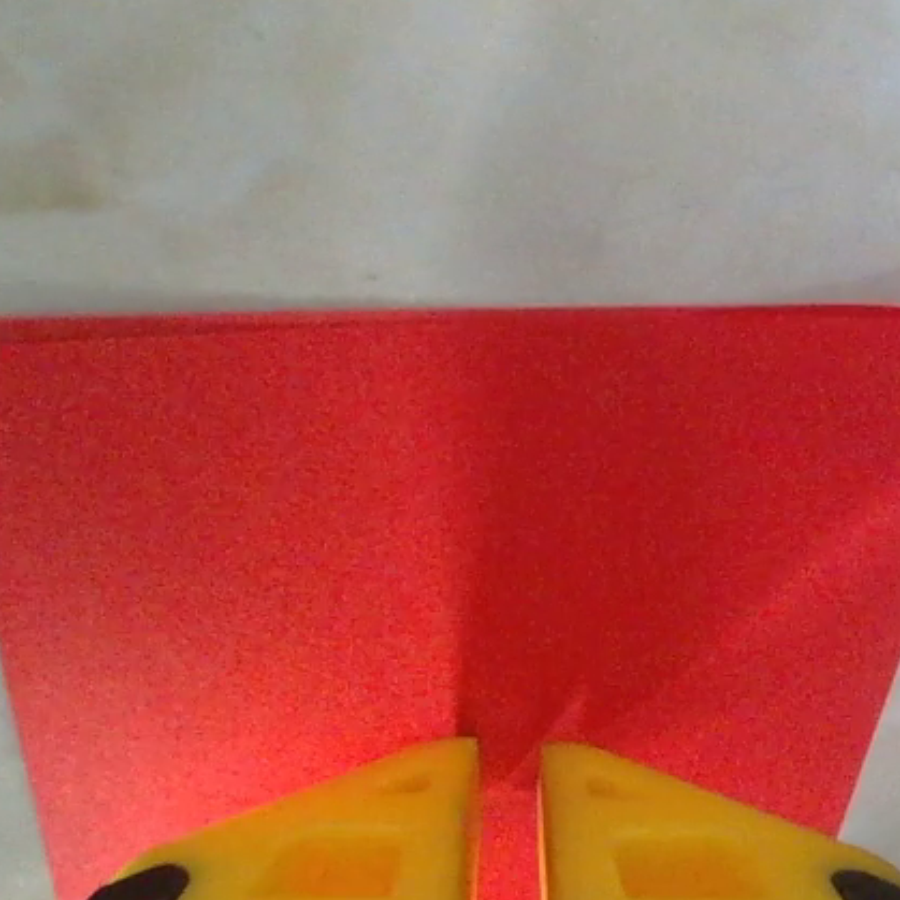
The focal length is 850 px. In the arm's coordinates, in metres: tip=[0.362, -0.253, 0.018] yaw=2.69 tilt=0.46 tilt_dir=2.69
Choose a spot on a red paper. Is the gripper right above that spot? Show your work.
Red paper: at (282, 553)
Spot straight below the gripper: (502, 768)
Gap right in the picture: about -0.021 m
Gap up in the picture: about 0.034 m
Picture right, in the arm's axes = (cos(yaw), sin(yaw)) = (cos(2.69), sin(2.69)) = (-0.900, 0.436)
Picture up, in the arm's axes = (-sin(yaw), cos(yaw)) = (-0.436, -0.900)
Move = gap right * picture right + gap up * picture up = -0.021 * (-0.900, 0.436) + 0.034 * (-0.436, -0.900) = (0.004, -0.040) m
New position = tip + move = (0.362, -0.253) + (0.004, -0.040) = (0.366, -0.293) m
Distance to move = sqrt(0.004^2 + (-0.040)^2) = 0.040 m
Lined up (within 0.02 m)? 0.040 >= 0.02, so no
